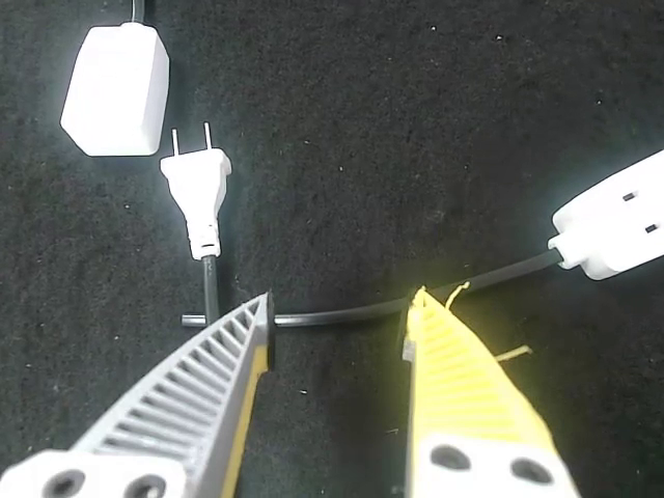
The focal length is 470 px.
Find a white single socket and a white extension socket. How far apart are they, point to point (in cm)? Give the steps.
White single socket: at (117, 88), depth ≈ 18.5 cm
White extension socket: at (612, 228), depth ≈ 15.6 cm
Difference across the image ≈ 18.3 cm
Depth difference = 18.5 − 15.6 = 2.9 cm
Straight-line distance = √(difference across the image² + depth difference²) = √(18.3² + 2.9²) = 18.5 cm
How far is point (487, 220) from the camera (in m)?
0.179
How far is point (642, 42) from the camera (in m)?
0.202
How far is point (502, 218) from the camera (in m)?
0.179
